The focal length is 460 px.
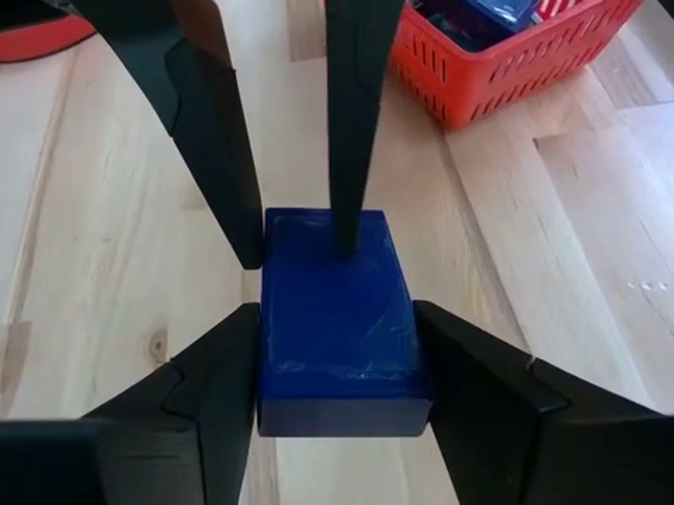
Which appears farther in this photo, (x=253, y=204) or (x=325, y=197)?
(x=325, y=197)

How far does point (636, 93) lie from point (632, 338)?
0.13 m

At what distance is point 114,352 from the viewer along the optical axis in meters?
0.19

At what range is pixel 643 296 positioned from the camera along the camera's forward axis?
0.602 ft

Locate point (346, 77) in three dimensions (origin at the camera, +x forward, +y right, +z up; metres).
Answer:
(0.091, 0.002, 0.035)

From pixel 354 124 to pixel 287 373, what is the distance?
52mm

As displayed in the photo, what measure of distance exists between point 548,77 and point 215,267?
0.600ft

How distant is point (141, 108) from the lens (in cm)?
25.9

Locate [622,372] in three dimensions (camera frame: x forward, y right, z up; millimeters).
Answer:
(171, 101, -43)

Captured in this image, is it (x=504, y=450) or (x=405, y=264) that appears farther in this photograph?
(x=405, y=264)

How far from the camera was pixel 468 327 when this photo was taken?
91 millimetres

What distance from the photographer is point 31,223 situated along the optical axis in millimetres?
224

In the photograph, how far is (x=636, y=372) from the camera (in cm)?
17.0

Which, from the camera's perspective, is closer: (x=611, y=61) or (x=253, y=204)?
(x=253, y=204)

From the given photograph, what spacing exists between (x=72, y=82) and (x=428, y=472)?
29.5 centimetres

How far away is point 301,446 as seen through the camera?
0.541ft

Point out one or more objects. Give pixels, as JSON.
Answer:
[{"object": "red plastic mesh tray", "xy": [509, 51]}]

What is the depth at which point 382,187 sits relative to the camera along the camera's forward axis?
0.716ft
